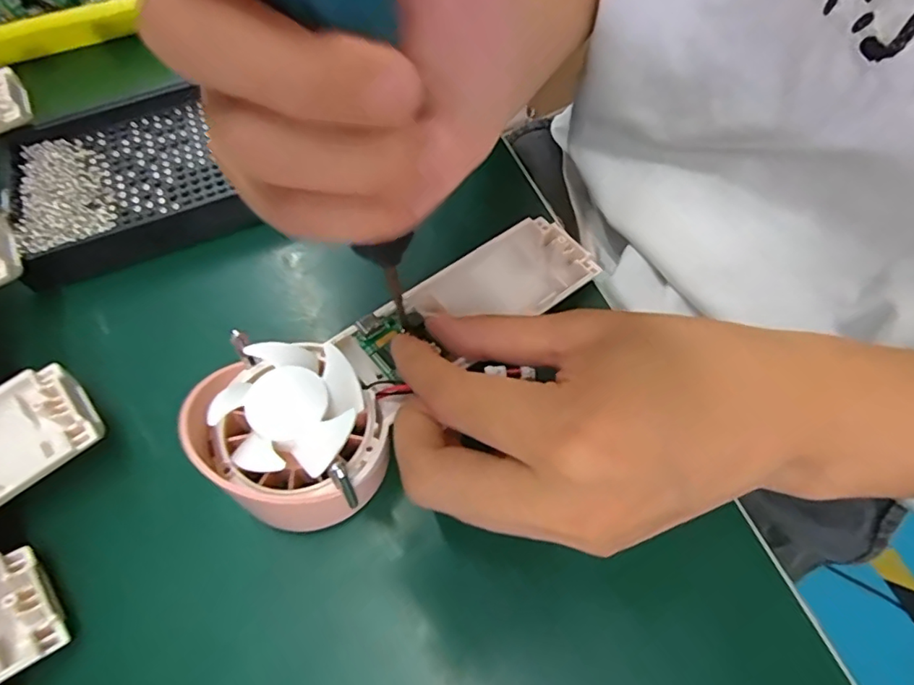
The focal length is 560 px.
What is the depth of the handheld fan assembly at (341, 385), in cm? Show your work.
Edge pixels: (246, 510), (541, 217)
Actual size ≈ 16.6 cm
Size in the image = √((541 - 246)² + (510 - 217)²) = 416 px
Depth = focal length × actual size / size in the image = 560 × 16.6 / 416 = 22.3 cm
